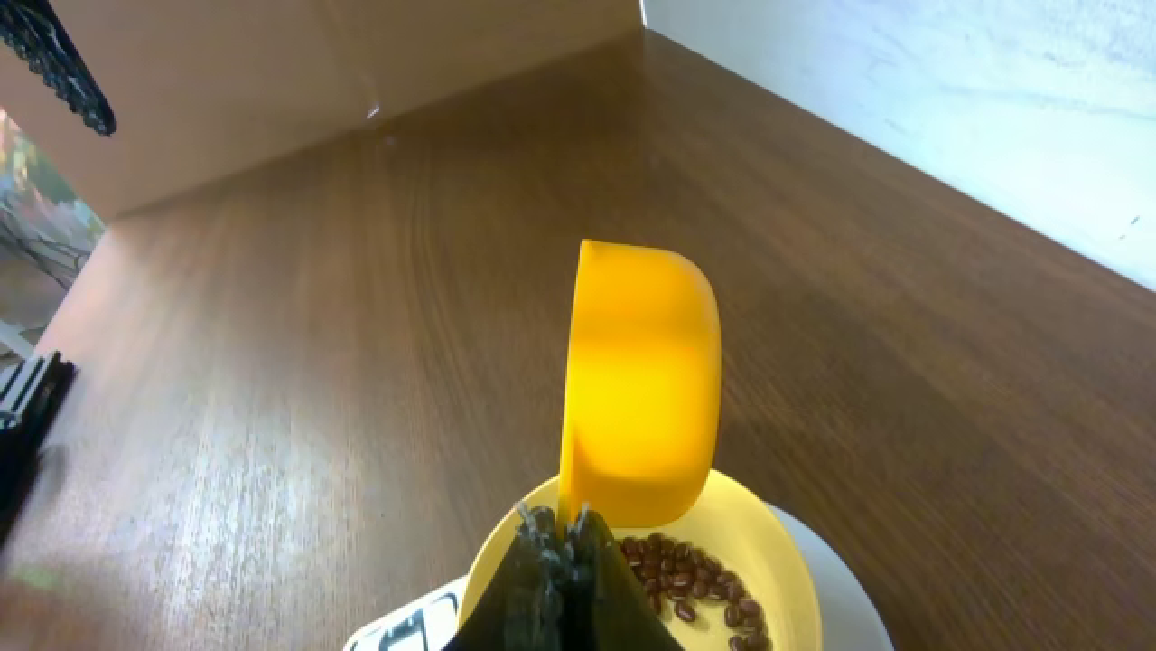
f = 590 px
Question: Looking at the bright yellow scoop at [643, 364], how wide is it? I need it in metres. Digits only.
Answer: 0.030

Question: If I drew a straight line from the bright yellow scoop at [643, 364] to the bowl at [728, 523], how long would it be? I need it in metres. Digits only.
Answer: 0.141

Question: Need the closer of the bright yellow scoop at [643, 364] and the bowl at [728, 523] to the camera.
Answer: bright yellow scoop

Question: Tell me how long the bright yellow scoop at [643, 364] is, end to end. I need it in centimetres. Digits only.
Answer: 5.4

